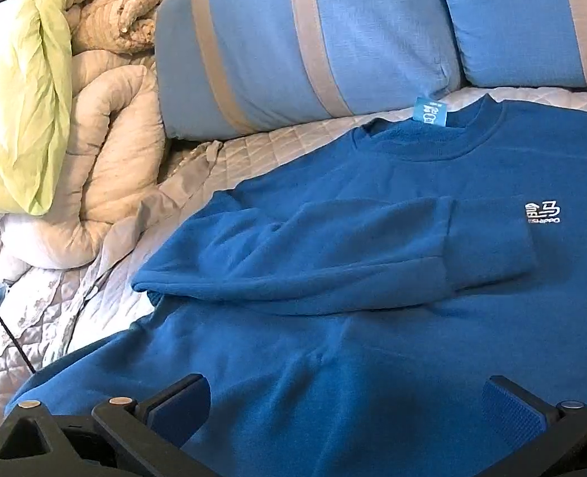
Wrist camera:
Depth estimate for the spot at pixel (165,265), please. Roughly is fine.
0.43 m
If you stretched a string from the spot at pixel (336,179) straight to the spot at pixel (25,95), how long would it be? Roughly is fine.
0.54 m
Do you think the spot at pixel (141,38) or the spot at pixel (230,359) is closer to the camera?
The spot at pixel (230,359)
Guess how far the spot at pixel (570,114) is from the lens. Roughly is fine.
0.33 m
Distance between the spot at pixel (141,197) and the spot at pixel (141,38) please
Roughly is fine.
0.35 m
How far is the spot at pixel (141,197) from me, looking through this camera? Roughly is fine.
0.75 m
